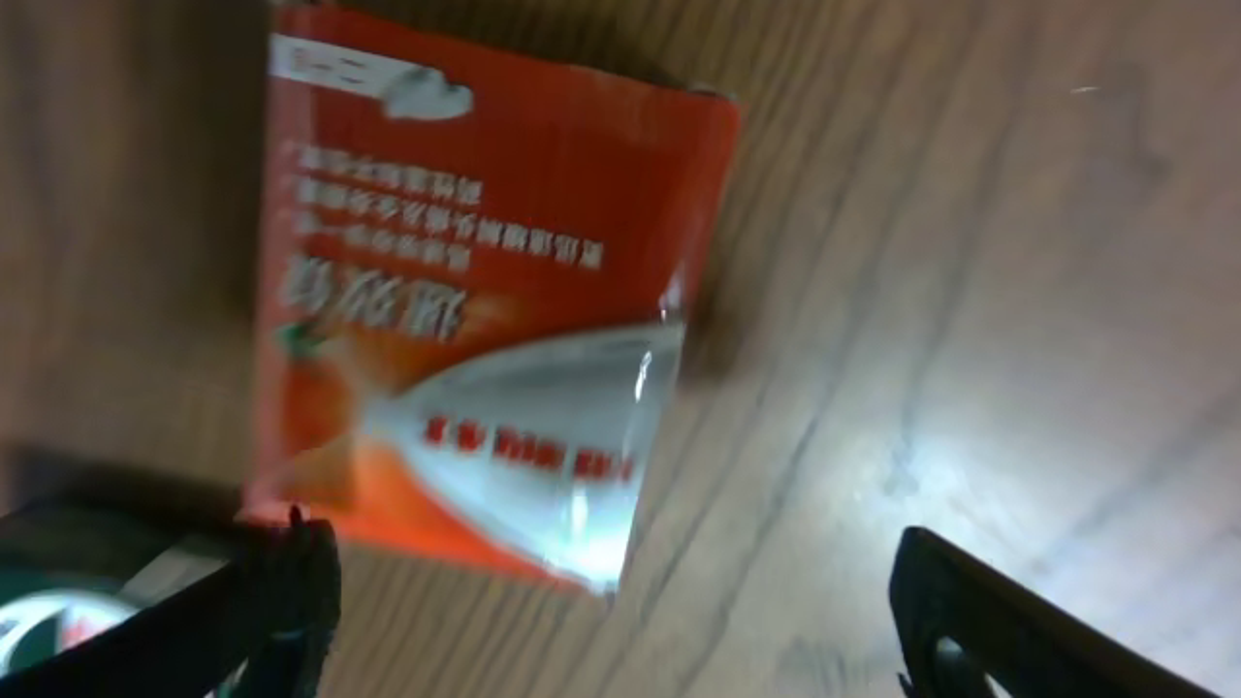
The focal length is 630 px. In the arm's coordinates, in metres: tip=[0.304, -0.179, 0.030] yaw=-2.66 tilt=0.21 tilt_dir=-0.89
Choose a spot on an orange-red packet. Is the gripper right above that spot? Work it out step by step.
Orange-red packet: pixel (485, 291)
Going straight down, the gripper lands at: (616, 544)
Error right in the image ≈ -0.019 m
Error up in the image ≈ 0.041 m
Image right, in the arm's axes = (cos(yaw), sin(yaw)) = (cos(-2.66), sin(-2.66)) = (-0.886, -0.463)
Image up, in the arm's axes = (-sin(yaw), cos(yaw)) = (0.463, -0.886)
Move = error right × image right + error up × image up = -0.019 × (-0.886, -0.463) + 0.041 × (0.463, -0.886) = (0.036, -0.028) m
New position = tip + move = (0.304, -0.179) + (0.036, -0.028) = (0.340, -0.207) m
Distance to move = √(0.036² + (-0.028)²) = 0.046 m
Lined up (within 0.02 m)? 0.046 ≥ 0.02, so no
